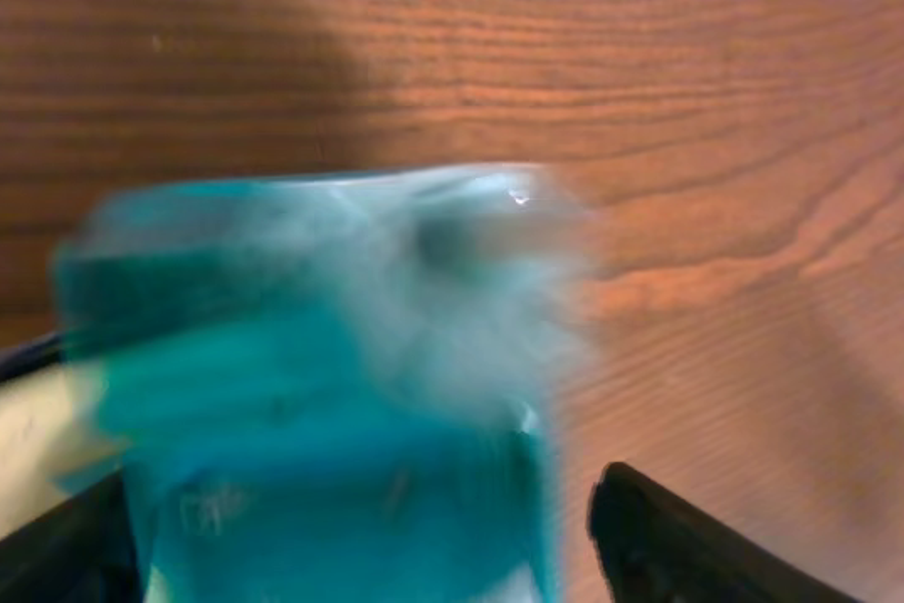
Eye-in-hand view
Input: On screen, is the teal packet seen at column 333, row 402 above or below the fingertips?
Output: Above
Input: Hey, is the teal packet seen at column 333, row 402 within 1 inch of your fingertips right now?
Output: No
